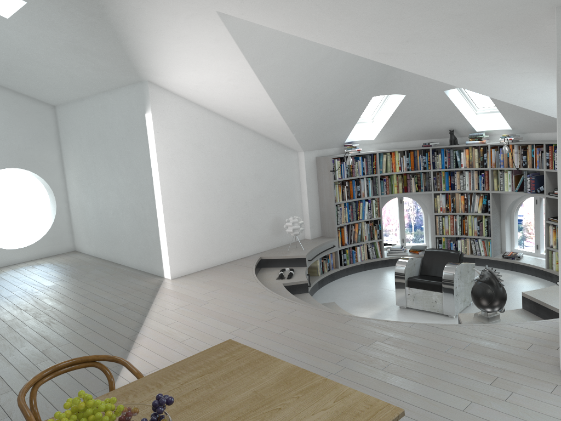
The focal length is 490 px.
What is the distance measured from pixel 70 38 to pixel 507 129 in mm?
6431

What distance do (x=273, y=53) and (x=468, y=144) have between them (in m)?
4.42

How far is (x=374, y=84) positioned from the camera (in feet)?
22.6

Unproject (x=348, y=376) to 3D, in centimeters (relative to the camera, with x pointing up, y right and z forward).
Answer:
(-133, 50, 357)

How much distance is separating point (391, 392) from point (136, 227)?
475 centimetres

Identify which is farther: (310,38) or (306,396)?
(310,38)

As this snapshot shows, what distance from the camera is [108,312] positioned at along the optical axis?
5.40 m

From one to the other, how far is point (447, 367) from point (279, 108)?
3.75 m

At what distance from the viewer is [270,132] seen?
7.27 meters

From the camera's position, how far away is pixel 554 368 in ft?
11.3

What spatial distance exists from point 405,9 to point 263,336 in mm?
2960

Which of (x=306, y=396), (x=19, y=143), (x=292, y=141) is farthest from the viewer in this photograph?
(x=19, y=143)

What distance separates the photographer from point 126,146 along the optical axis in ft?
22.5

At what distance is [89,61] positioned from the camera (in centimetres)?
594

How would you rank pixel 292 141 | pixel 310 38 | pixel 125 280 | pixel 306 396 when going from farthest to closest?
pixel 292 141 > pixel 125 280 > pixel 310 38 > pixel 306 396

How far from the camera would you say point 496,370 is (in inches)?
136

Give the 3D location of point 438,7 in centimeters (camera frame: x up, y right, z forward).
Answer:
(131, 109, 336)

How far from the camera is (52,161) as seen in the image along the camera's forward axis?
8.59m

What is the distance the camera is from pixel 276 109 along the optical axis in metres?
6.19

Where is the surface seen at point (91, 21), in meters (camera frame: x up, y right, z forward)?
(1.72, -1.87, 4.80)

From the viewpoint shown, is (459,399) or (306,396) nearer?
(306,396)

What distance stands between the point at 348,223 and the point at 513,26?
5150 millimetres

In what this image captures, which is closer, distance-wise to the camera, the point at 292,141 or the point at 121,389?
the point at 121,389
